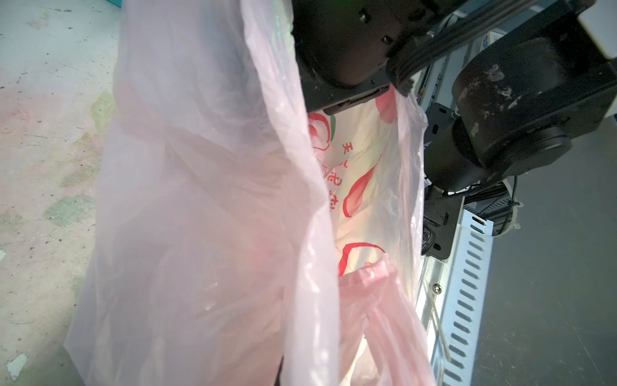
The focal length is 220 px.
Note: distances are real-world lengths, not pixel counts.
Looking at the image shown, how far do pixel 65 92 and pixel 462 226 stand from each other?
49.8 cm

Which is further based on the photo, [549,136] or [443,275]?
[443,275]

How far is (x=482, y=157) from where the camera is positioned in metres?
0.164

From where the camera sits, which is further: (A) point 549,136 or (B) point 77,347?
(B) point 77,347

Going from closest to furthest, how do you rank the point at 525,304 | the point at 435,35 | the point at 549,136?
the point at 435,35
the point at 549,136
the point at 525,304

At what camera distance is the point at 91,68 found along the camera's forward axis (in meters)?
0.272

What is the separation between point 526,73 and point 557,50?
0.016 metres

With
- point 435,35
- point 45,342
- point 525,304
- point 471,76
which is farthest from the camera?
point 525,304

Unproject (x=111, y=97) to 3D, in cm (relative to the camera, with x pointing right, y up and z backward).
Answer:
(-23.0, 12.8, -26.3)

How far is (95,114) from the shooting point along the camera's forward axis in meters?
0.254

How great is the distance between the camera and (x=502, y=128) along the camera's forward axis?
0.146 m

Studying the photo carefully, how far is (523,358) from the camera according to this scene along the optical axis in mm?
221

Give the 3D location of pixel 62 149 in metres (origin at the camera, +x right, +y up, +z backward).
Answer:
(-0.262, 0.064, -0.238)

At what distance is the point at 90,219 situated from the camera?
22.0cm

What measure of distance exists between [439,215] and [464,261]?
0.184 feet

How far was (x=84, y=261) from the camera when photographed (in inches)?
8.21

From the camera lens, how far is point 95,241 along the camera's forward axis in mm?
214

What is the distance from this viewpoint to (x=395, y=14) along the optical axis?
69 millimetres

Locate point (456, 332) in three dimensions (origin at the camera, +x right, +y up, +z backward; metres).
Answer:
(0.161, -0.117, -0.222)

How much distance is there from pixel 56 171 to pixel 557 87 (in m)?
0.426

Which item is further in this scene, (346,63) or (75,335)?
(75,335)

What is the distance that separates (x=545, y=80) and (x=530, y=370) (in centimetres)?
25.6
